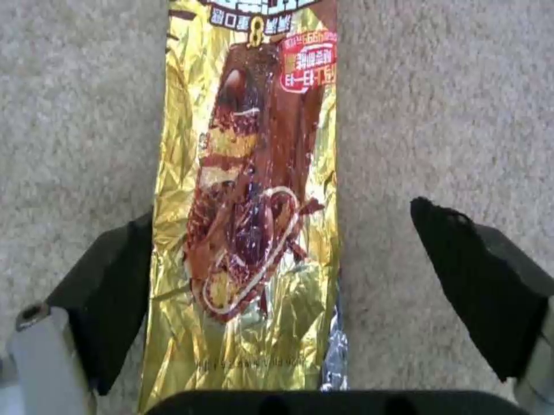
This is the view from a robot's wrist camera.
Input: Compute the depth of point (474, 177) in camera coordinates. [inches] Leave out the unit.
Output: 5.1
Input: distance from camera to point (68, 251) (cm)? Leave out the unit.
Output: 10.5
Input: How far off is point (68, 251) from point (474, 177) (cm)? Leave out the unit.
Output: 17.2
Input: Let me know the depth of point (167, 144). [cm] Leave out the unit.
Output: 10.1
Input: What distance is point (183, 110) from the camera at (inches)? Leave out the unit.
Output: 4.0
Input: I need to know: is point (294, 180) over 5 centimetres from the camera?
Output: yep
